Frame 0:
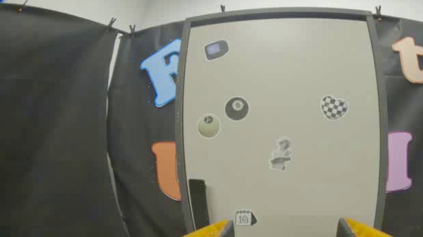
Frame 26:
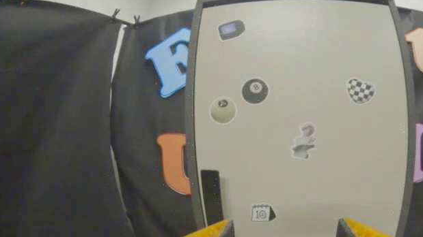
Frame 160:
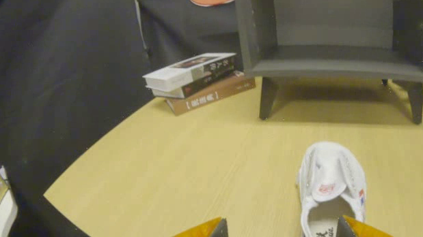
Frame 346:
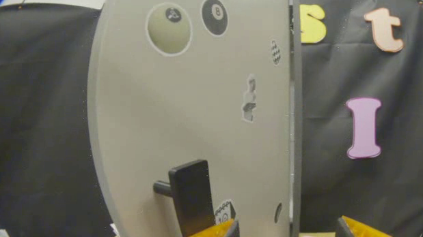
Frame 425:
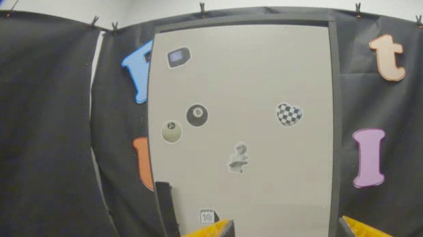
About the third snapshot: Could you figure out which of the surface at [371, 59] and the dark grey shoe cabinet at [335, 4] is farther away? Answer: The dark grey shoe cabinet at [335, 4] is more distant.
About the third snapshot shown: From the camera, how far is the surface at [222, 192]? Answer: Somewhere near 250mm.
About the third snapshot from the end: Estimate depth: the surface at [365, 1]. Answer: I'd estimate 340mm.
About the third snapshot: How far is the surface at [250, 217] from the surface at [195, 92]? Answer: Close to 330mm.
